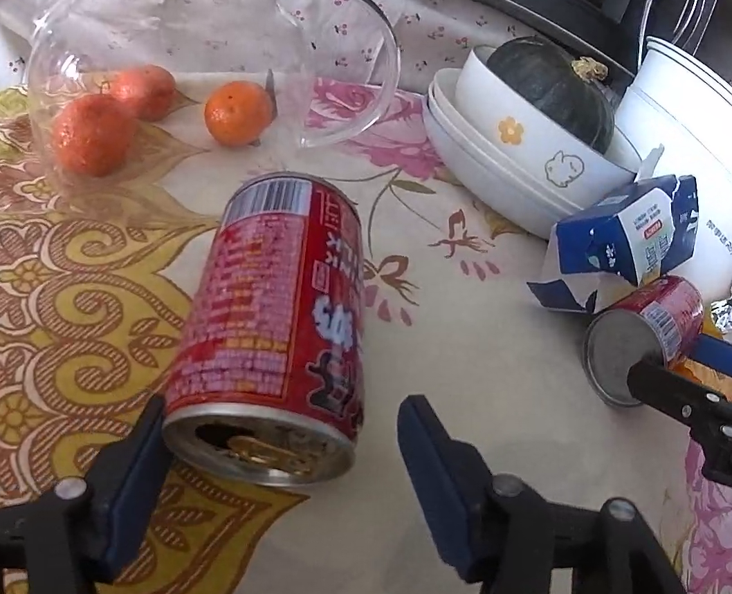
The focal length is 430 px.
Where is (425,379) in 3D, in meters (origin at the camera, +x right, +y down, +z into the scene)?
(0.023, 0.032, 0.161)

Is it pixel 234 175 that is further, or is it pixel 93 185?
pixel 234 175

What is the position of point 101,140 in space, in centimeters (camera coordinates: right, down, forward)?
(-11.8, -7.3, 15.8)

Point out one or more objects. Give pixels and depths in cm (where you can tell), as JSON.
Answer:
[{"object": "glass jug", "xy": [194, 42]}, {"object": "red drink can", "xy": [277, 326], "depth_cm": 9.2}]

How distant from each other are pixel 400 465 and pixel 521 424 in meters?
0.061

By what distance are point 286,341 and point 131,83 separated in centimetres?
19.1

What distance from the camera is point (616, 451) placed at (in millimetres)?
173

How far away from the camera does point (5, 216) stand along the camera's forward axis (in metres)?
0.131

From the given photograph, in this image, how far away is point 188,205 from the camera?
176 millimetres

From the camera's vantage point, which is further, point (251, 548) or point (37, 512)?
point (251, 548)

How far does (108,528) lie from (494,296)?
0.194m

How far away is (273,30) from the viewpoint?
6.11 inches

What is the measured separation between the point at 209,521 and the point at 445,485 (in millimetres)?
65

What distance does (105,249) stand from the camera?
5.64 inches

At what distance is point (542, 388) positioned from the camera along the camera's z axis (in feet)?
0.595

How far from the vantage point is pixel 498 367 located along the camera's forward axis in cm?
17.9

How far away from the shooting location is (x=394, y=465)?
5.23 inches
